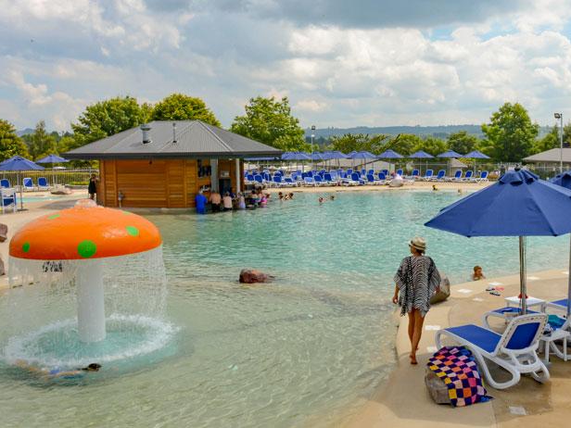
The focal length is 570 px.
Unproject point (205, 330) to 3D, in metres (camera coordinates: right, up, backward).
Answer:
(-1.27, -1.85, -9.09)

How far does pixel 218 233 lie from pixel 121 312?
9.14m

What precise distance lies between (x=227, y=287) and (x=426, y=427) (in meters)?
6.99

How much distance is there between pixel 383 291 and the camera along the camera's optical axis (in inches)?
448

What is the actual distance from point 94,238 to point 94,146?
69.5ft

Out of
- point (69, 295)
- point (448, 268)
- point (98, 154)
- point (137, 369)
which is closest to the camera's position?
point (137, 369)

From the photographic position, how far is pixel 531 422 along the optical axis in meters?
5.41

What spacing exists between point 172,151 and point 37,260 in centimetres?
1743

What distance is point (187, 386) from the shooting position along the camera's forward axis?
22.7 ft

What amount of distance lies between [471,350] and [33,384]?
5.28 meters

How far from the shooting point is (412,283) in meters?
7.04

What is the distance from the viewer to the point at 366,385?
687 centimetres

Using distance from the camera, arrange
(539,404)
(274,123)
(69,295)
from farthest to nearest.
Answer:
(274,123), (69,295), (539,404)

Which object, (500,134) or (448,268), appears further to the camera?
(500,134)

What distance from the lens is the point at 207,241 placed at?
17793 millimetres

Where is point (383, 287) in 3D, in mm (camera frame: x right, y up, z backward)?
(2001, -1507, -11678)

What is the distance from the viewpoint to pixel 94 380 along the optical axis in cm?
718

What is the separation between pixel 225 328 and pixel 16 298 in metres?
4.56

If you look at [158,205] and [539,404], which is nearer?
[539,404]

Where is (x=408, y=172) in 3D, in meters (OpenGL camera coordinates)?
(11.21, 3.77, -52.10)

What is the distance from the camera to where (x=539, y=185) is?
22.0 ft

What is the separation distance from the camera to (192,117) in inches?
2320

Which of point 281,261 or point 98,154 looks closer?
point 281,261
